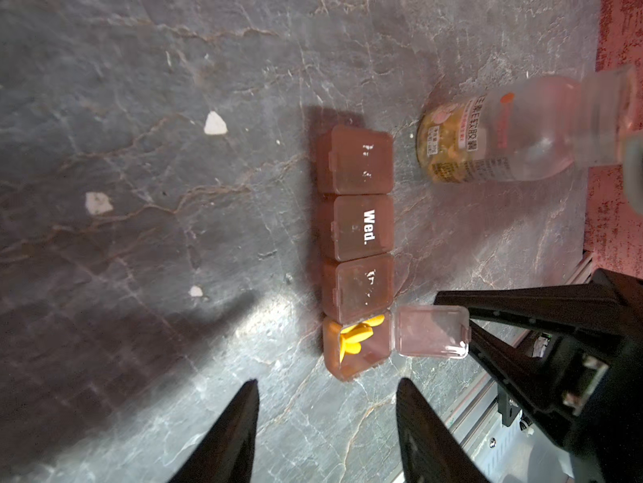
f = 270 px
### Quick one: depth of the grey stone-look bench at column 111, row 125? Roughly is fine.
9cm from the camera.

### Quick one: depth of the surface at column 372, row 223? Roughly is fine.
13cm from the camera.

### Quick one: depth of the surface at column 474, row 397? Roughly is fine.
27cm from the camera.

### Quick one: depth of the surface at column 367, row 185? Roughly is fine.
13cm from the camera.

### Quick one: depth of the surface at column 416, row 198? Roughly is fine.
19cm from the camera.

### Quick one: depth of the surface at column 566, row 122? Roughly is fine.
12cm from the camera.

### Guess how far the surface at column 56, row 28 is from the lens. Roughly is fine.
That's 8cm.

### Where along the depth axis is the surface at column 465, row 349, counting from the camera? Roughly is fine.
Around 14cm.

